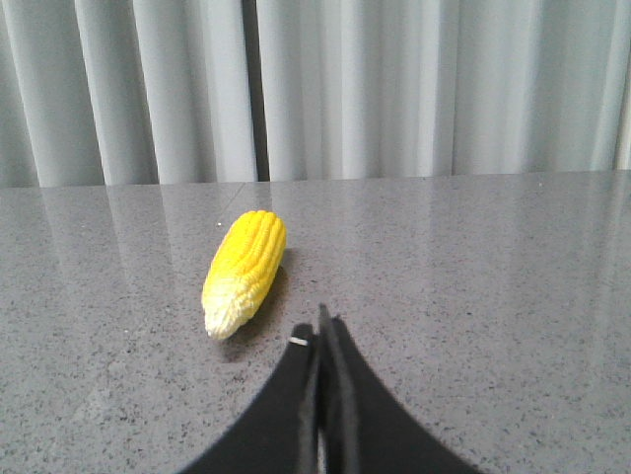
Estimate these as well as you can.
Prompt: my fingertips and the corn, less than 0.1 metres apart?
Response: No.

